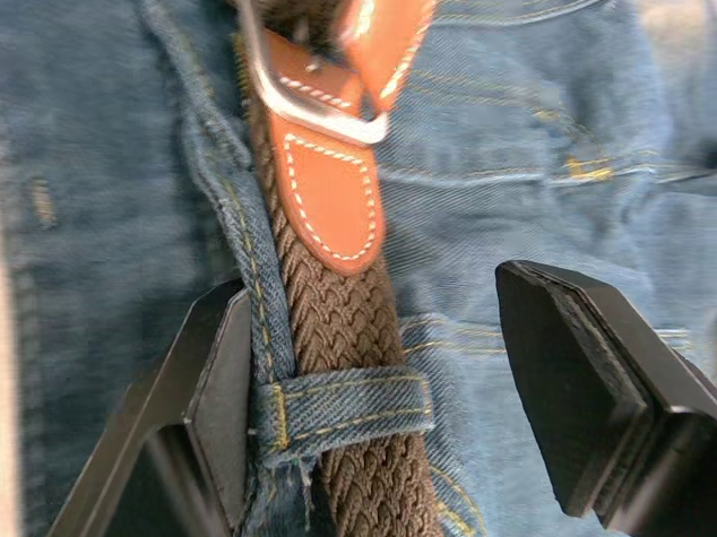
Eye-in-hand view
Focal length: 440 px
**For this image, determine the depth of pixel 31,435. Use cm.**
About 8.3 centimeters

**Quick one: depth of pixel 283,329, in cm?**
About 8.8 centimeters

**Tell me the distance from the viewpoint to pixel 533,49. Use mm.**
About 177 millimeters

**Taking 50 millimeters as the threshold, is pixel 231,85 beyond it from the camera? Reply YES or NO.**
YES

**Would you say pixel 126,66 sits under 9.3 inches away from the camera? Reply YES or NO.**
YES

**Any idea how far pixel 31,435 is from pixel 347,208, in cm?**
About 7.6 centimeters

